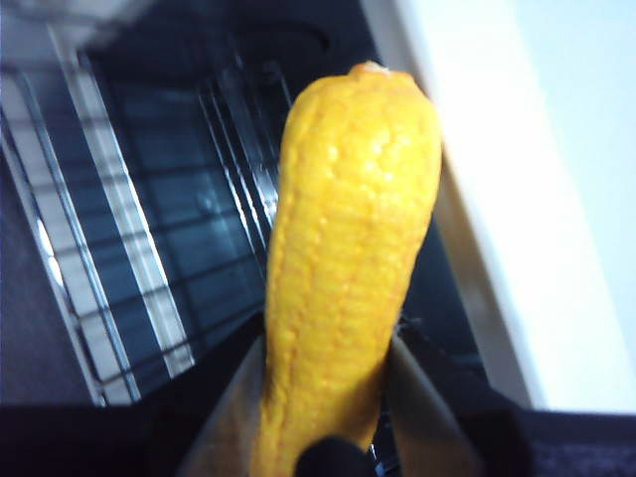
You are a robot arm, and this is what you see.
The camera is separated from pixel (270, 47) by 25.5 centimetres.
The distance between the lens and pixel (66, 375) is 21.7 centimetres.
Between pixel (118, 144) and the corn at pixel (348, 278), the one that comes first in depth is the corn at pixel (348, 278).
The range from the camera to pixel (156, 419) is 6.1 centimetres.
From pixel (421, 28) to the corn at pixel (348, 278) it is 7.2 centimetres.
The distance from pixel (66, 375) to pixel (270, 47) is 20.2 centimetres.
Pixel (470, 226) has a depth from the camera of 12.4 centimetres.
